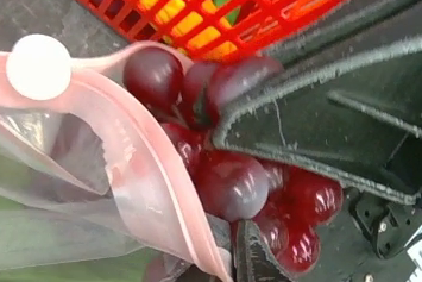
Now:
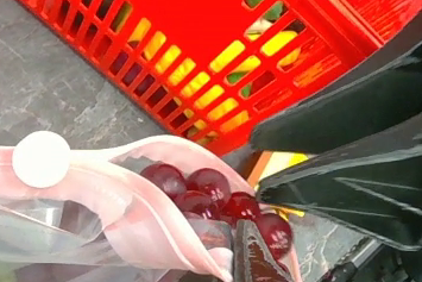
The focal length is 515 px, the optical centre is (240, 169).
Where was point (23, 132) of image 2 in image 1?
out of view
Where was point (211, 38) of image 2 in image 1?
out of view
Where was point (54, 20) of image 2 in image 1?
out of view
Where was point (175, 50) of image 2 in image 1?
out of view
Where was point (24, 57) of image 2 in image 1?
out of view
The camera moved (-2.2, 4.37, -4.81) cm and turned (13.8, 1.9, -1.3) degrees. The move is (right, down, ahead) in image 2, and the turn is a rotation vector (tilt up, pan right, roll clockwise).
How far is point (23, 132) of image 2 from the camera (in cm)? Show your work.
In image 1: out of view, so can't triangulate
Depth ≈ 41.3 cm
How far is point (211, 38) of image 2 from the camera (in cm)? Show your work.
In image 1: out of view, so can't triangulate
Depth ≈ 36.1 cm
